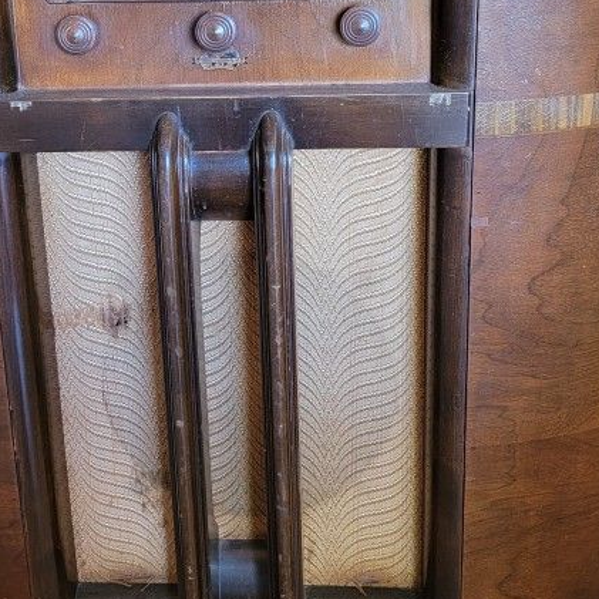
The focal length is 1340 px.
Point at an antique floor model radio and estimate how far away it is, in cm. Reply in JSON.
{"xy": [256, 225], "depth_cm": 118.9}
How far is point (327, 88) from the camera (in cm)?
116.6
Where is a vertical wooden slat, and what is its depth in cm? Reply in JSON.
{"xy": [279, 390], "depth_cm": 121.8}
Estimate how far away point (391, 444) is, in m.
1.296
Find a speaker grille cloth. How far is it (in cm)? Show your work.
Location: (362, 363)
Opposite edges: (357, 154), (362, 585)
Size in pixels = √((362 - 357)² + (585 - 154)²) = 431 px
True size ≈ 40.9 cm
Distance = focal length × true size / size in pixels = 1340 × 40.9 / 431 = 127.2 cm
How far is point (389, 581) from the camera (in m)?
1.347
